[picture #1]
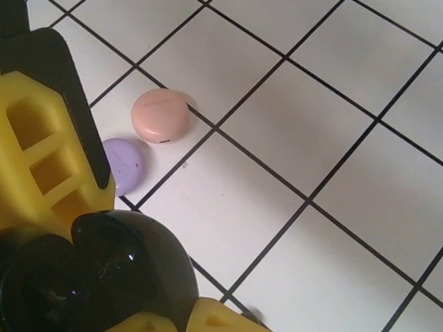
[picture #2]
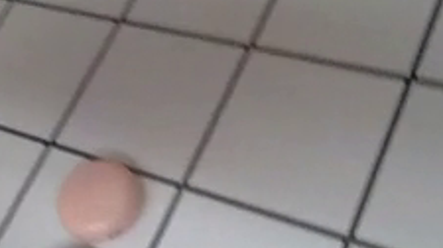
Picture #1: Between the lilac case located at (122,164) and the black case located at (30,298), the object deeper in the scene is the lilac case.
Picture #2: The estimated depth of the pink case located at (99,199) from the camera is 44 centimeters.
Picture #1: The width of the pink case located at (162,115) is 5 centimeters.
